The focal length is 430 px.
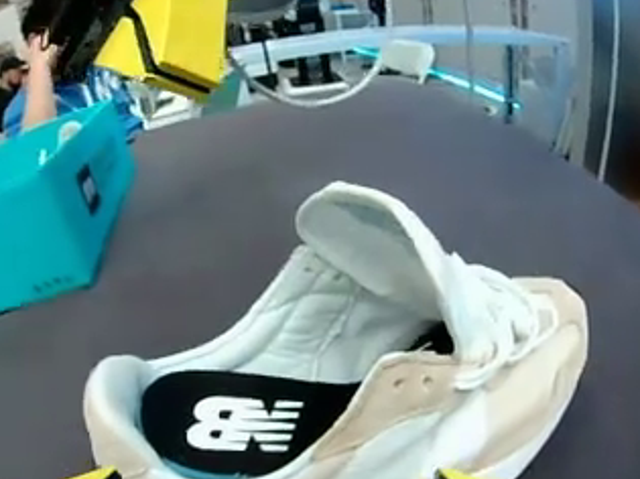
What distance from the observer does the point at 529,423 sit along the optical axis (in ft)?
0.60

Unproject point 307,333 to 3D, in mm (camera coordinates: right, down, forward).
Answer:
(-6, 46, 204)

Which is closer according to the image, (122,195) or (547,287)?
(547,287)

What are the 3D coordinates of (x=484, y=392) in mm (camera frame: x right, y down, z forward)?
(76, 66, 175)

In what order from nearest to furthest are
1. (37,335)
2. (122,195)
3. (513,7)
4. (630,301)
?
(630,301)
(37,335)
(122,195)
(513,7)

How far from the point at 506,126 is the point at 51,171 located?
678mm

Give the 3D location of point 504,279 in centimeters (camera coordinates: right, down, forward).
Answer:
(10.1, 1.8, 21.9)

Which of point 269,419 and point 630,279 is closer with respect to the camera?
point 269,419

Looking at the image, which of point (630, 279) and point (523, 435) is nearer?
point (523, 435)

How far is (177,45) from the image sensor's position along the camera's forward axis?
101 millimetres

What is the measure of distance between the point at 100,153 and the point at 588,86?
193.0 cm

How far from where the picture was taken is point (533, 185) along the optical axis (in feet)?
1.60

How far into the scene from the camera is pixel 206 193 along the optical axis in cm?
56.0

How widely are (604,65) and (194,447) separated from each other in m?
2.06

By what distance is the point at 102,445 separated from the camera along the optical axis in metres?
0.13

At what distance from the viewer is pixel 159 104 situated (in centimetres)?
254.4

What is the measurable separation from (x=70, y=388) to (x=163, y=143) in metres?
0.63

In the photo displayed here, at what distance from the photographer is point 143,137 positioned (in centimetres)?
90.9

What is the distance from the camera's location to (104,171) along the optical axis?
0.53m

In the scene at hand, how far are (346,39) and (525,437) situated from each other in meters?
2.13

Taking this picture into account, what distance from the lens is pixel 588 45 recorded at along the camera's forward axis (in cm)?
148.3

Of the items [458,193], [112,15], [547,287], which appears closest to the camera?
[112,15]

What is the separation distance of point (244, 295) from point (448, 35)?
2.11 meters
